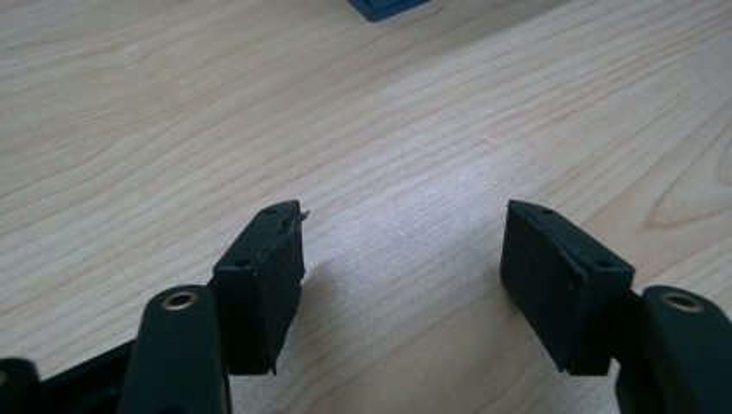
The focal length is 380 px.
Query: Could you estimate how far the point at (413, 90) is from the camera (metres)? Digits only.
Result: 0.148
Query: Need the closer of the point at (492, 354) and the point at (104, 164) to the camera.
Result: point at (492, 354)
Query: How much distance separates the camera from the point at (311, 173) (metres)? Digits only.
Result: 0.130
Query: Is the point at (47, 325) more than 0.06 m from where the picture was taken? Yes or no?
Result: Yes.
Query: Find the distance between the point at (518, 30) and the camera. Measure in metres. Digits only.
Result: 0.163
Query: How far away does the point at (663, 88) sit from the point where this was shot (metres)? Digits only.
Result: 0.140
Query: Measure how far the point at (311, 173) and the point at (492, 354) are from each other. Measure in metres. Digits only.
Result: 0.079
